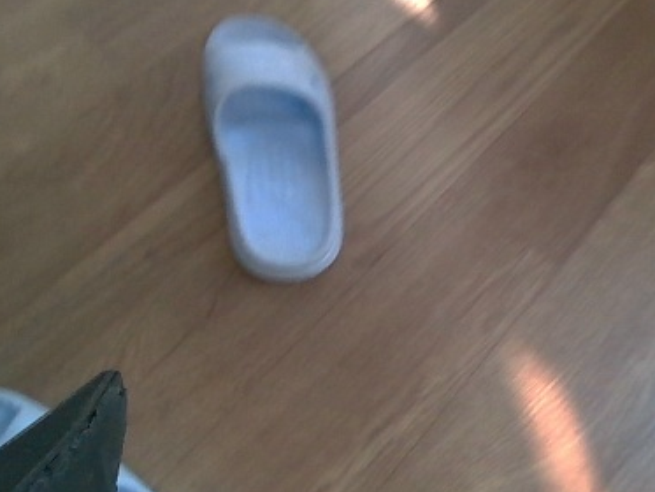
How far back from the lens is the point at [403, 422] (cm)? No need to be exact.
47
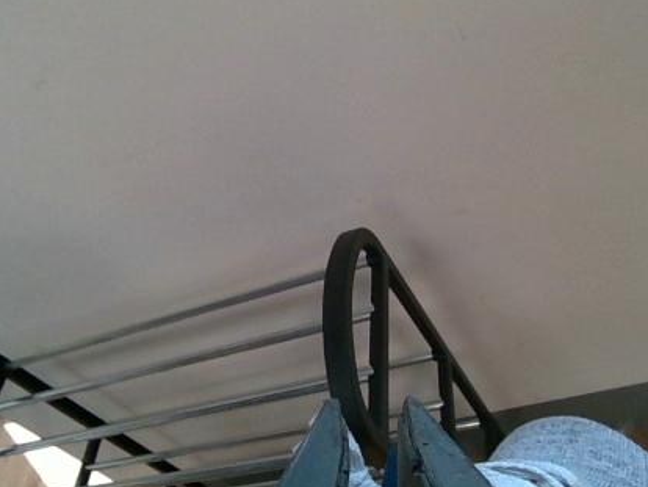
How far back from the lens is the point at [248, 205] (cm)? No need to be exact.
55
